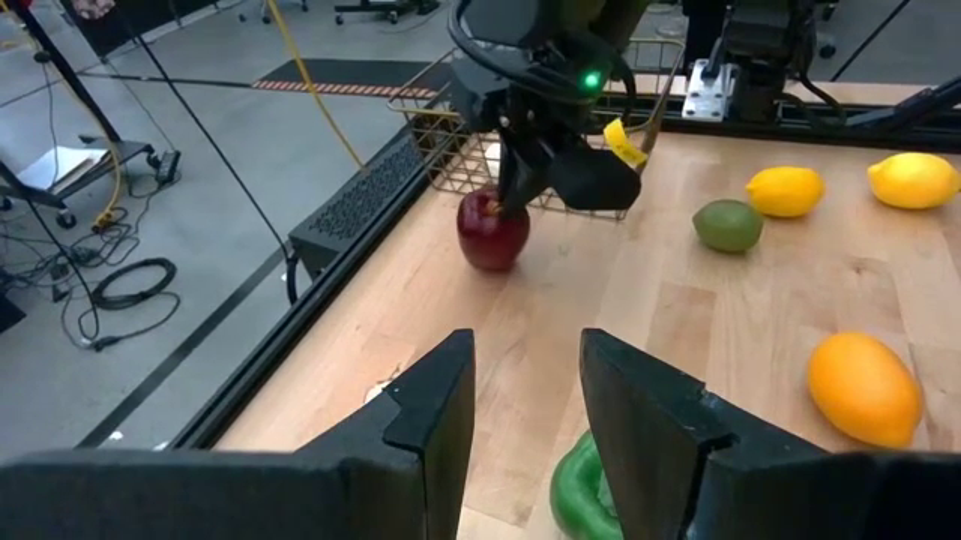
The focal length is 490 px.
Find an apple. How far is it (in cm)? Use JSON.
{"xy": [491, 233], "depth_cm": 45.0}
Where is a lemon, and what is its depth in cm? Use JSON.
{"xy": [786, 188], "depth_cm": 47.1}
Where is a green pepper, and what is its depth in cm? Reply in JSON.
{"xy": [581, 504], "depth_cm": 25.4}
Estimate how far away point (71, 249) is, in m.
2.18
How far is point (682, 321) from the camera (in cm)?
41.8
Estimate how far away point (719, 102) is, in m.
0.63
